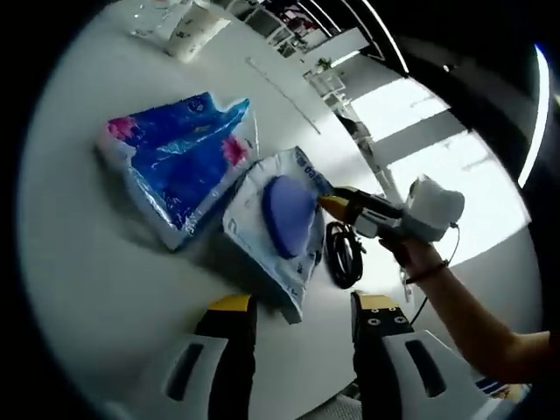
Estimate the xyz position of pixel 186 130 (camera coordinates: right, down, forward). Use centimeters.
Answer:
(-9.5, -7.2, 12.4)

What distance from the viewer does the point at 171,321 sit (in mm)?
76

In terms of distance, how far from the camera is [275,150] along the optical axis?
0.244 m

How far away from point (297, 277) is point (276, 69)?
1.947 feet

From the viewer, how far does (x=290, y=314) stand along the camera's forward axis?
0.452 feet

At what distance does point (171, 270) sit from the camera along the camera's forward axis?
0.090 m

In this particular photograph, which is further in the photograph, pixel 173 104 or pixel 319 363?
pixel 319 363

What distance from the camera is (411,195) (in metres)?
0.211

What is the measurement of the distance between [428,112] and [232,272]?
3.920 m

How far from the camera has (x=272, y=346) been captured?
12.5cm

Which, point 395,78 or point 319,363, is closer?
point 319,363

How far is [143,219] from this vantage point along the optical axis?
0.276 feet

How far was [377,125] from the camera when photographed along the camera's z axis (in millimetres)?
3072

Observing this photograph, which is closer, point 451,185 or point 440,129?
point 451,185

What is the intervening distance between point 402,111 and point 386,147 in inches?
41.89

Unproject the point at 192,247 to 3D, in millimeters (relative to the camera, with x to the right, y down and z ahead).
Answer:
(-70, 21, 108)

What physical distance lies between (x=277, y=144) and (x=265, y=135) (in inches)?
0.98
